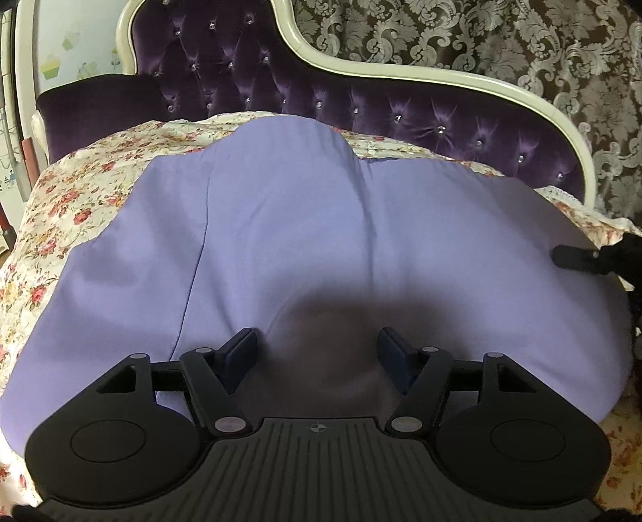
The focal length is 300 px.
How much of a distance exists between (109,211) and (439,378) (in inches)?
13.23

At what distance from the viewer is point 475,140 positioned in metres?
0.518

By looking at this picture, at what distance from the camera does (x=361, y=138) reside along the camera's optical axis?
55.5cm

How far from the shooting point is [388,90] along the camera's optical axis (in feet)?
1.836

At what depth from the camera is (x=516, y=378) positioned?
72 millimetres

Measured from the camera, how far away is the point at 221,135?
1.544 ft

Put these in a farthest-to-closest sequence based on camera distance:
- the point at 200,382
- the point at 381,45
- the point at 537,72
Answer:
the point at 381,45
the point at 537,72
the point at 200,382

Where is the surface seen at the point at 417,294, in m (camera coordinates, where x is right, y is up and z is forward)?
(0.051, -0.013, 0.145)

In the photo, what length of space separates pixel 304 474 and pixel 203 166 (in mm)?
240

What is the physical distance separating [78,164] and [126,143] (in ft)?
0.355

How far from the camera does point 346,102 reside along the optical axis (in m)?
0.613

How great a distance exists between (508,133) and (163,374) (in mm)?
671

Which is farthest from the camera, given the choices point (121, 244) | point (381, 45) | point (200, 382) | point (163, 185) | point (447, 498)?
point (381, 45)

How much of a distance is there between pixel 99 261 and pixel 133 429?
0.164 metres

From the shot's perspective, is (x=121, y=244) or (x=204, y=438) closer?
(x=204, y=438)

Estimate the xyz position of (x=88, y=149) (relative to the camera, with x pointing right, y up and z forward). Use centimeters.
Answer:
(-47.3, 24.4, 44.4)

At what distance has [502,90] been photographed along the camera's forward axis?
1.512 feet

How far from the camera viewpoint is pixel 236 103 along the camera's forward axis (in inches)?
26.74

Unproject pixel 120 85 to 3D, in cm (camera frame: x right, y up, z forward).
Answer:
(-49.5, 45.6, 52.2)

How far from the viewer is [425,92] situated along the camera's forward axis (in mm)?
527

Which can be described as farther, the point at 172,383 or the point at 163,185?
the point at 163,185

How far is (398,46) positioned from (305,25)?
245 millimetres

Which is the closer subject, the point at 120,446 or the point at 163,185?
the point at 120,446
